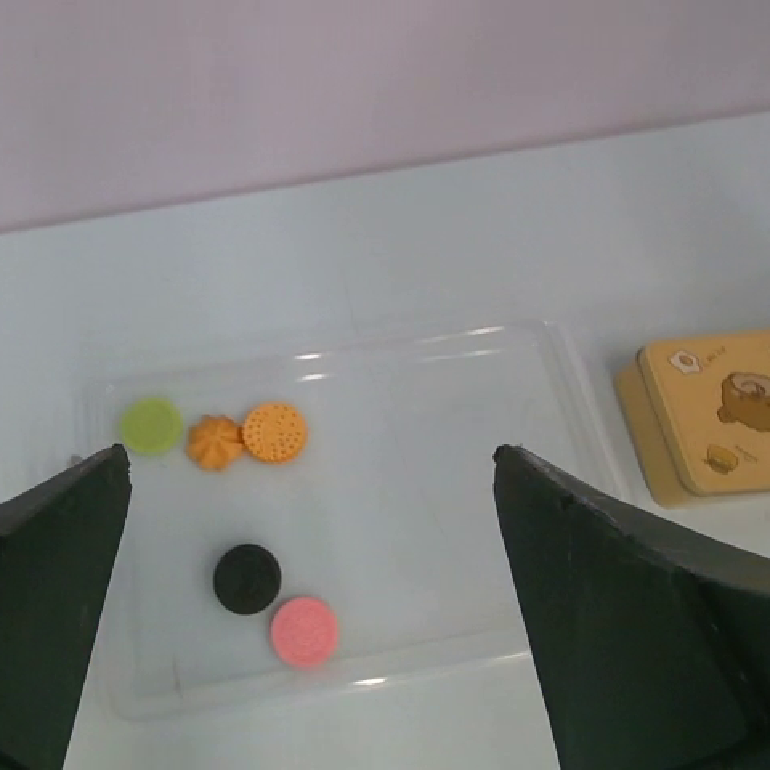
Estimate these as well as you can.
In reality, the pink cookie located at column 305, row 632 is 1.7 inches wide.
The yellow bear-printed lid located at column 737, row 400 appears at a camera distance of 17.5 inches.
